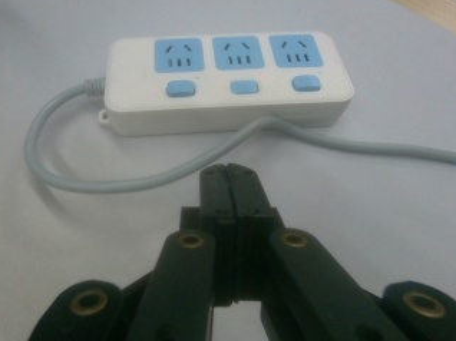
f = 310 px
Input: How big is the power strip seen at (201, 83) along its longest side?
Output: 0.16 metres
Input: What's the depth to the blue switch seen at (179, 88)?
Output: 0.20 metres
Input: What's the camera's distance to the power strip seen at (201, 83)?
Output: 0.21 metres
